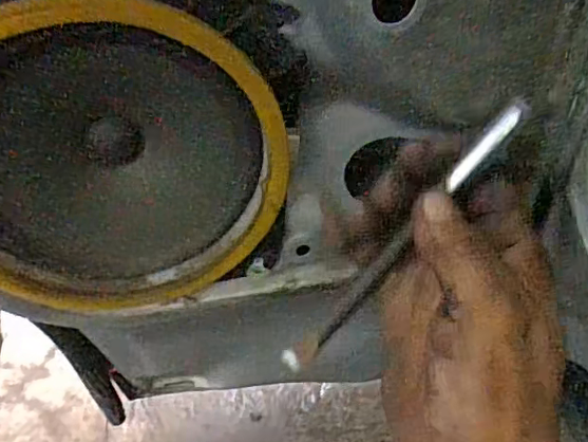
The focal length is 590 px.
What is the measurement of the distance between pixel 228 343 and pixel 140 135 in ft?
0.809

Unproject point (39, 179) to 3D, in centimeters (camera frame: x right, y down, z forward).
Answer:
(-12.1, -2.0, 28.8)

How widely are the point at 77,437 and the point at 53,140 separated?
79.3 cm

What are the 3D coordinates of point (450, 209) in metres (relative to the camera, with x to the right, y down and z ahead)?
(0.064, -0.005, 0.240)

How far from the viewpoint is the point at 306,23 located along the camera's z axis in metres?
0.265

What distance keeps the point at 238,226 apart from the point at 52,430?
796mm

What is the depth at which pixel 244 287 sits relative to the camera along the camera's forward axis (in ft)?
1.162

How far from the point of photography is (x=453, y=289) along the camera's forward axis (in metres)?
0.212

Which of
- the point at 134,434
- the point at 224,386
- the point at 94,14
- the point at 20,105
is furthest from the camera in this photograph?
the point at 134,434

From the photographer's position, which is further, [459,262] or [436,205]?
[436,205]

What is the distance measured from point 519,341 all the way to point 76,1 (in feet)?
0.664

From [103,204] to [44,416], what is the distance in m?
0.797

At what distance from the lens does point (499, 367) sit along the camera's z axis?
19.9 cm

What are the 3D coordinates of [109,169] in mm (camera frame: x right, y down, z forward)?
(-92, -25, 299)

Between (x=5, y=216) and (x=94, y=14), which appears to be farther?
(x=5, y=216)

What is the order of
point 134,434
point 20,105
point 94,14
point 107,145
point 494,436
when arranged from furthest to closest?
point 134,434
point 107,145
point 20,105
point 94,14
point 494,436

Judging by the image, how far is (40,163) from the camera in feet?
0.933

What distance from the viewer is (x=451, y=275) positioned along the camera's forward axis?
0.215m

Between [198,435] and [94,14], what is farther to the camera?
[198,435]

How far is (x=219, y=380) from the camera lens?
0.502 metres

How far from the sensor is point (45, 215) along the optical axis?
0.977 feet

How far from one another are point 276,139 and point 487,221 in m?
0.103

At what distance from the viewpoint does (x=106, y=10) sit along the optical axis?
0.759ft
